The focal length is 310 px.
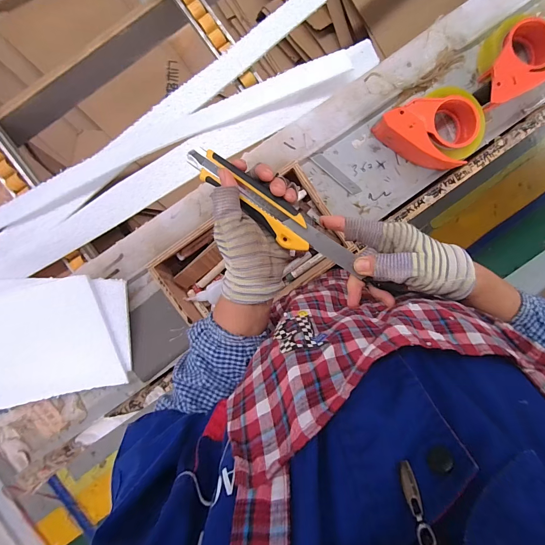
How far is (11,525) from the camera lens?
1520 millimetres

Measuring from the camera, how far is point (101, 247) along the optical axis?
24.27 inches

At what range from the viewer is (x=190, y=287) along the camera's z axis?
53.9 cm

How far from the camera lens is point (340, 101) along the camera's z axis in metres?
0.47

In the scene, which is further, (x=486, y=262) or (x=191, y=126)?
(x=486, y=262)

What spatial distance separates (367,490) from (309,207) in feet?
1.27

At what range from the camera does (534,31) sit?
0.42 meters

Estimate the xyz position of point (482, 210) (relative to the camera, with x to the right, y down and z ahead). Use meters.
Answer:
(0.900, -0.270, 1.255)

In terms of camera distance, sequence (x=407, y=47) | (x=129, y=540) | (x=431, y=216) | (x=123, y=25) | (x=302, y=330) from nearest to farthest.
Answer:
1. (x=129, y=540)
2. (x=302, y=330)
3. (x=407, y=47)
4. (x=123, y=25)
5. (x=431, y=216)

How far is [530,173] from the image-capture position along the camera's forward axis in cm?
123.0

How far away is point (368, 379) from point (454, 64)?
555mm

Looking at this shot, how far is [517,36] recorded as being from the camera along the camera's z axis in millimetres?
427

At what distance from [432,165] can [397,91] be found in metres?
0.14

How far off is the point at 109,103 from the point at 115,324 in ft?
2.30

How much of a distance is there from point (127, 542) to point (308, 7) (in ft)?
2.23

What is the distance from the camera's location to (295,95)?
0.51 metres

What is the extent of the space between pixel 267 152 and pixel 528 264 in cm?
137.6

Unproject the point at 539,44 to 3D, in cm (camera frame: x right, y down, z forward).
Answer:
(42.7, -36.4, 42.8)

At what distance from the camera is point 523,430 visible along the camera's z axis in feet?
0.60

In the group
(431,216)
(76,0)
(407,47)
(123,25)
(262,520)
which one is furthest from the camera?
(431,216)

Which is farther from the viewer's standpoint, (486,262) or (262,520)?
(486,262)

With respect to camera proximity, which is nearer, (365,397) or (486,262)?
(365,397)

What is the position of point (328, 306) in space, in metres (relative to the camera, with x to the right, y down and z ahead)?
(0.058, 0.031, 0.318)
